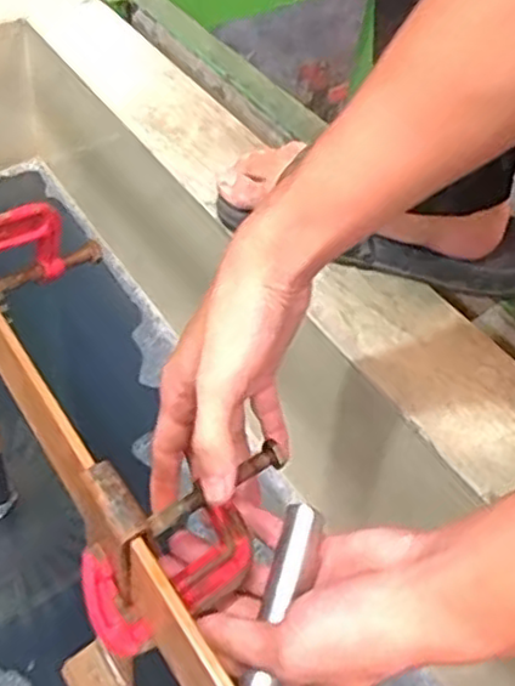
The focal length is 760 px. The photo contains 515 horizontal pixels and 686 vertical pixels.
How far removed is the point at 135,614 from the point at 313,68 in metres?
2.583

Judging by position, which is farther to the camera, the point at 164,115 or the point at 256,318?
the point at 164,115

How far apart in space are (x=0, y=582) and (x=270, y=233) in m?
0.493

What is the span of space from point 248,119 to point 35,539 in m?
0.483

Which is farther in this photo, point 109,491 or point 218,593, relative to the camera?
point 218,593

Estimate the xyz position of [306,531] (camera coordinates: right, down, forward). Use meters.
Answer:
(0.024, 0.096, 0.424)

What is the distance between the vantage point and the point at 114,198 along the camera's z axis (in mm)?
861

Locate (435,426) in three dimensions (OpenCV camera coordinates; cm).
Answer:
(11.9, 5.4, 55.3)

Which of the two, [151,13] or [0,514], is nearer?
[0,514]

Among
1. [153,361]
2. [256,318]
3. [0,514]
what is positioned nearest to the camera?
[256,318]

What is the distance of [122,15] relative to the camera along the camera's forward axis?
36.17 inches

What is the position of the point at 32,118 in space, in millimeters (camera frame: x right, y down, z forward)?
(-307, -305, 980)

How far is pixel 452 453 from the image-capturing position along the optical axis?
54.6 centimetres

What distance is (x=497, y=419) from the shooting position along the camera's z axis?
560 mm

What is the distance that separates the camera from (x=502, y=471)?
1.767 feet

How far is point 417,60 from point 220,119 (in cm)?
45.4

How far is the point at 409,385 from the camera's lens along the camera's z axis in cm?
57.2

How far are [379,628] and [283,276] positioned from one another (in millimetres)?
163

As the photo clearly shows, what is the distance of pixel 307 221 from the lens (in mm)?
374

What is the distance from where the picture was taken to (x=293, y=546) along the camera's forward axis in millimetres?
423

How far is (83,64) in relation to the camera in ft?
2.781

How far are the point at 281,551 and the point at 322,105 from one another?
244.9 centimetres

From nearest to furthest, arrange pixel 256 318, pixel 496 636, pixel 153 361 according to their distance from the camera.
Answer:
pixel 496 636 → pixel 256 318 → pixel 153 361
